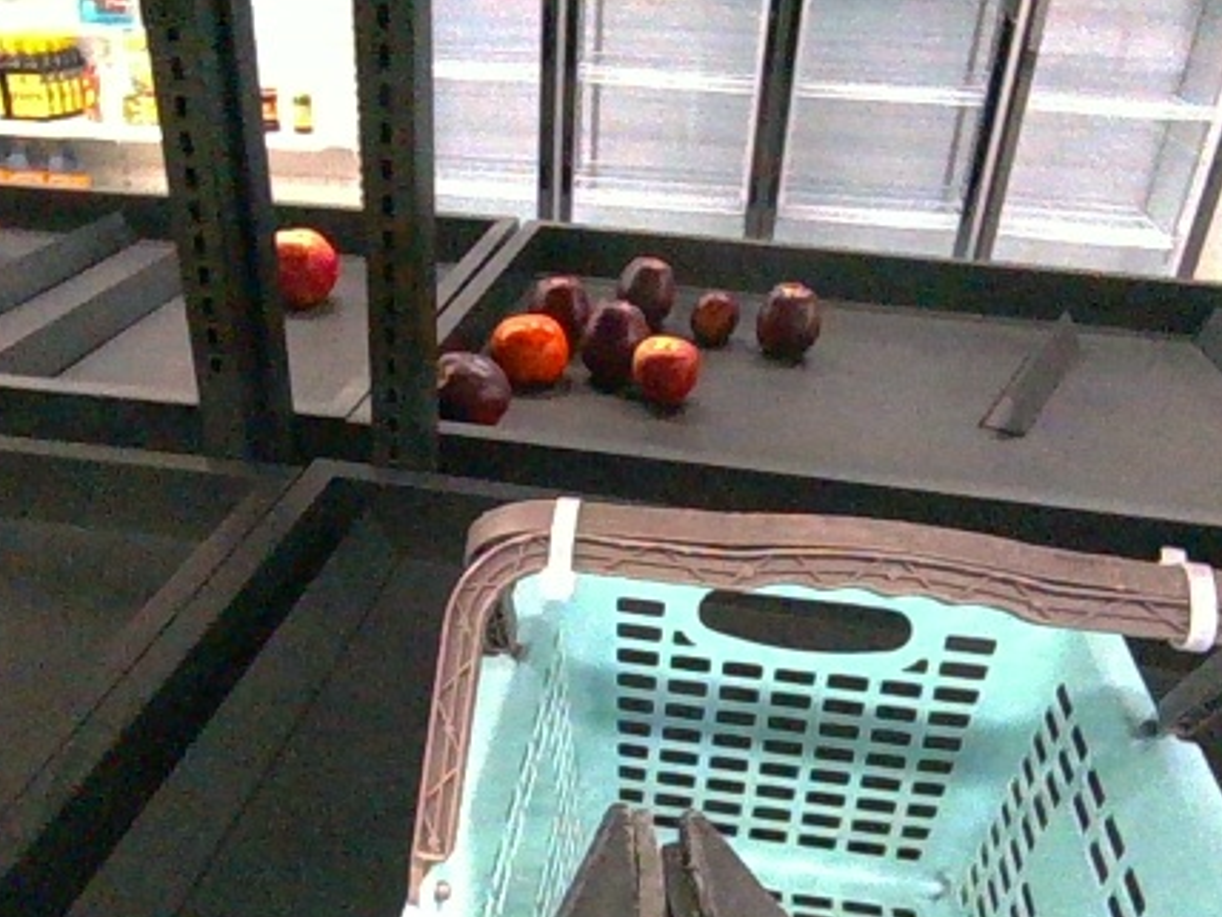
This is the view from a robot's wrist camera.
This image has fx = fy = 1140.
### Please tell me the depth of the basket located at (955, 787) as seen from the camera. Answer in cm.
59.9 centimetres.

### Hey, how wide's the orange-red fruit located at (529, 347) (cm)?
8.4 centimetres.

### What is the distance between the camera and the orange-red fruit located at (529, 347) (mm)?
1229 millimetres.

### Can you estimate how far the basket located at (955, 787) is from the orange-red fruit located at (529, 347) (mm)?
768 millimetres.

